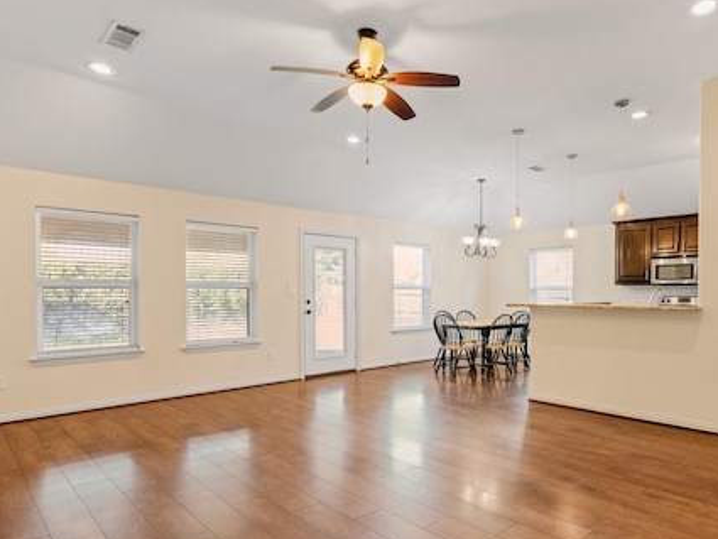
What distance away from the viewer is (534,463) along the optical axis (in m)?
2.99

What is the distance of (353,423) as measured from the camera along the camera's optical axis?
13.9 ft

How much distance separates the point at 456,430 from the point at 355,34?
3.05 metres

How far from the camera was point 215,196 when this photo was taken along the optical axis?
5990mm

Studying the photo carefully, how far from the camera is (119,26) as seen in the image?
3.31 meters

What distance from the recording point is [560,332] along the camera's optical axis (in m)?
4.51

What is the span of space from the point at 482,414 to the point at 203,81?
3.71 meters

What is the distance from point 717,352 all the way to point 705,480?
4.28ft

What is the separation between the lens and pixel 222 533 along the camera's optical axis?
2.38m

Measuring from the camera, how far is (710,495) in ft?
7.76

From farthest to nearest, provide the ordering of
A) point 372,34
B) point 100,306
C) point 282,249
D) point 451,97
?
point 282,249 → point 100,306 → point 451,97 → point 372,34

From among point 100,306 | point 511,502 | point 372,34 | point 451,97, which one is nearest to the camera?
point 511,502

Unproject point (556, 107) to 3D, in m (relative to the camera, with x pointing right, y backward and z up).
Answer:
(1.79, -4.14, 1.45)

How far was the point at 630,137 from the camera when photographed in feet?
15.8

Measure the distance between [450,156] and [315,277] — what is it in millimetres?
2498

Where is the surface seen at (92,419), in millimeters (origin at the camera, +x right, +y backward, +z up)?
(-2446, -4793, -1425)

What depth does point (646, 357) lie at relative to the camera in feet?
12.6

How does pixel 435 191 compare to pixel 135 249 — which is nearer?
pixel 135 249

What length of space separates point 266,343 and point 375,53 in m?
4.30

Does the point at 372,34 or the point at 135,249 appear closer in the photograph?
the point at 372,34

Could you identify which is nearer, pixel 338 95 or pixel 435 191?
pixel 338 95

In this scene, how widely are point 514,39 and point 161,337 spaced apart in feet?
15.1

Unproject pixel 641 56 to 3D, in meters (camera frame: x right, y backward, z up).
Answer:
(2.00, -3.19, 1.50)
